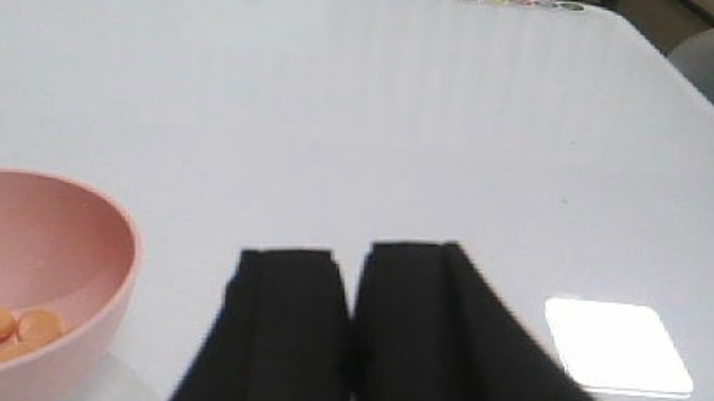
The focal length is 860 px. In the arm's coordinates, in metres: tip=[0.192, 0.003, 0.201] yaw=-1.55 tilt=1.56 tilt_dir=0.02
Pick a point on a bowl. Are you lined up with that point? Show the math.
Bowl: pixel (57, 245)
Where the gripper would land, going straight down: (352, 312)
Offset right in the image ≈ -0.121 m
Offset up in the image ≈ 0.241 m
Image right, in the arm's axes = (cos(yaw), sin(yaw)) = (cos(-1.55), sin(-1.55)) = (0.021, -1.000)
Image up, in the arm's axes = (-sin(yaw), cos(yaw)) = (1.000, 0.021)
Move = offset right · image right + offset up · image up = -0.121 · (0.021, -1.000) + 0.241 · (1.000, 0.021) = (0.238, 0.126) m
Target = tip + move = (0.192, 0.003) + (0.238, 0.126) = (0.430, 0.129) m
Distance to move = √(0.238² + 0.126²) = 0.269 m
Lined up (within 0.02 m)? 0.269 ≥ 0.02, so no
